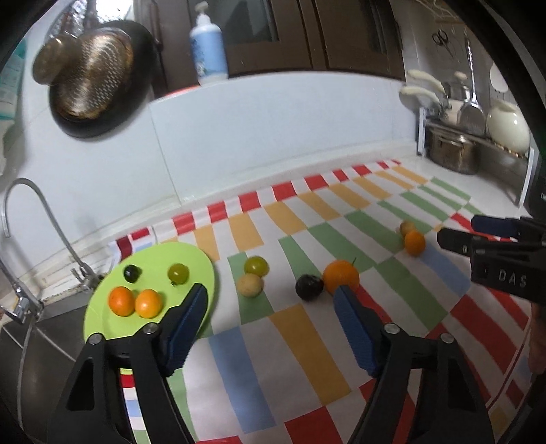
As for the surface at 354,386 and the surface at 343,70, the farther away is the surface at 343,70.
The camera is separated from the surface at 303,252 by 27.8 centimetres.
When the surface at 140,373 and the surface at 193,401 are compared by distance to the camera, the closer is the surface at 140,373.
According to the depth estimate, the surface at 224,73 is 29.8 centimetres from the camera.
